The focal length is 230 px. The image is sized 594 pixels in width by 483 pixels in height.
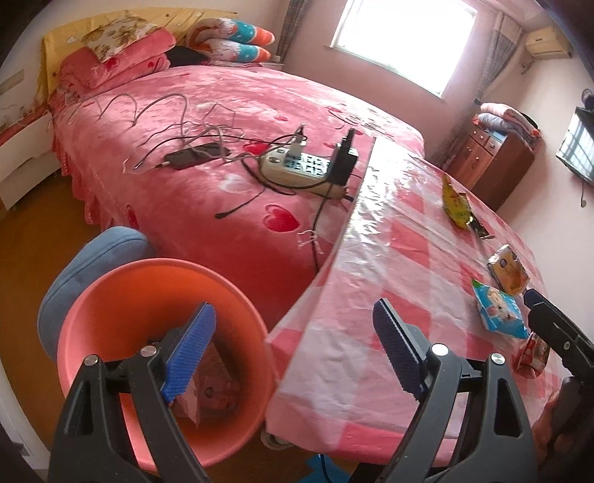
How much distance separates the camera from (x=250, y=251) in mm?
291

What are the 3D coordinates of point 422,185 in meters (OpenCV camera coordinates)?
(0.233, -0.103, 0.355)

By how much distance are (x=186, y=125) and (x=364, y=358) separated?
616 millimetres

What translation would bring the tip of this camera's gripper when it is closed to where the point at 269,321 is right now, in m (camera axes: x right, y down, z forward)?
(-0.030, 0.066, 0.148)

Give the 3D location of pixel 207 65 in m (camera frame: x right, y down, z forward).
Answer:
(-0.633, -1.315, 1.212)

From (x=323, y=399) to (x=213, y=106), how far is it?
800 millimetres

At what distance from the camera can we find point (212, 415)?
0.22 meters

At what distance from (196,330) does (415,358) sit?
9.2cm

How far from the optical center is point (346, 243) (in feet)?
0.67

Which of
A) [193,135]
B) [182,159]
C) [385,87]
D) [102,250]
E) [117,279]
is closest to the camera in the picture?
[117,279]

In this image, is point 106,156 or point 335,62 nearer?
point 106,156

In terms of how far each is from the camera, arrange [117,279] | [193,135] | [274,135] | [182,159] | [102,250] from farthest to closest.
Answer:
1. [274,135]
2. [193,135]
3. [182,159]
4. [102,250]
5. [117,279]

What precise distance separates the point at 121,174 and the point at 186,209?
20.6 cm

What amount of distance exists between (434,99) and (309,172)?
98.43 inches

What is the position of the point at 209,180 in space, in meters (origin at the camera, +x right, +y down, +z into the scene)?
(-0.140, -0.105, 0.354)

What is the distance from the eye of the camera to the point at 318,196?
0.40 metres

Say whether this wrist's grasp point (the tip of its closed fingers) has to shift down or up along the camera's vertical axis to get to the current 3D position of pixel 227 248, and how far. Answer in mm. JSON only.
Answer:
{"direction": "up", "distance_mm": 28}

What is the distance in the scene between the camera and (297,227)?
319 mm

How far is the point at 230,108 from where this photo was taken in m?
0.63

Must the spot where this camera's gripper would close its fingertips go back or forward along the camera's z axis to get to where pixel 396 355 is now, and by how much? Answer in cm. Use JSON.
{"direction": "back", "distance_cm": 5.1}

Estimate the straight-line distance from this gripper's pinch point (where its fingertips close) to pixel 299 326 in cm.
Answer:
3.0

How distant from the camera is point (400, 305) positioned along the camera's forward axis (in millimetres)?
170

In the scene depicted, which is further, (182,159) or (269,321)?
(182,159)

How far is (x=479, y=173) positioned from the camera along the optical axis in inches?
47.67

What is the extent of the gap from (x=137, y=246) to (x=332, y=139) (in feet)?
1.90

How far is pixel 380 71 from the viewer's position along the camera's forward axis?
1874mm

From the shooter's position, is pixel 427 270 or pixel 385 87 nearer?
pixel 427 270
